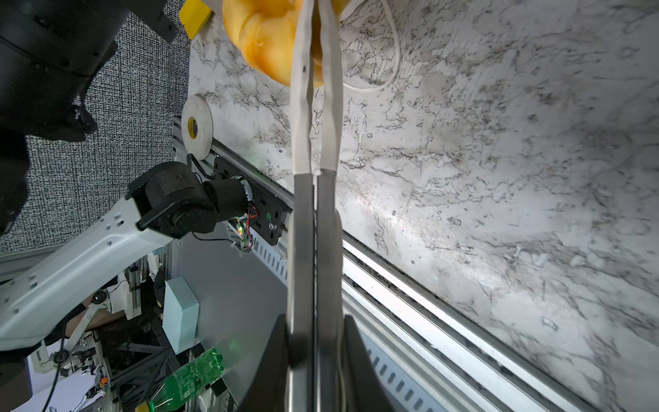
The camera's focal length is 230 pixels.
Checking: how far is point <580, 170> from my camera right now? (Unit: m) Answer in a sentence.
Looking through the camera, point <580, 170> is about 0.157 m away.

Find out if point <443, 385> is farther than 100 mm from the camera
Yes.

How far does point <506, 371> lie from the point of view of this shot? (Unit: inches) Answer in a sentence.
The depth of point <506, 371> is 8.0 in.

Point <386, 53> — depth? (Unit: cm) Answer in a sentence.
The camera is separated from point <386, 53> by 22.8 cm.

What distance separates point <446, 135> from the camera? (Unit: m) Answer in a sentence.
Looking through the camera, point <446, 135> is about 0.205 m away.

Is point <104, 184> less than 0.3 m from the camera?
No.

